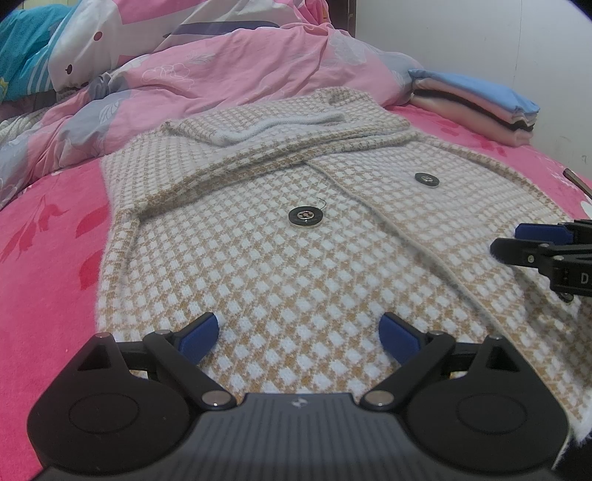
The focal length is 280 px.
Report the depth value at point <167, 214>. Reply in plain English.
The range from the camera to point <167, 214> is 235 millimeters.
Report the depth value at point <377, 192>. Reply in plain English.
The range from the camera to point <377, 192> is 228 millimeters.
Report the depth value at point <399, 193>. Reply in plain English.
The range from the camera to point <399, 193> is 224 millimeters.
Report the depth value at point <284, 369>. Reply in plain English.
The range from the camera to point <284, 369> is 127 millimeters.
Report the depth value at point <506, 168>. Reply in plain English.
The range from the camera to point <506, 168> is 284 millimeters.
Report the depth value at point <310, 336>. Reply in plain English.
The range from the camera to point <310, 336> is 140 millimeters.
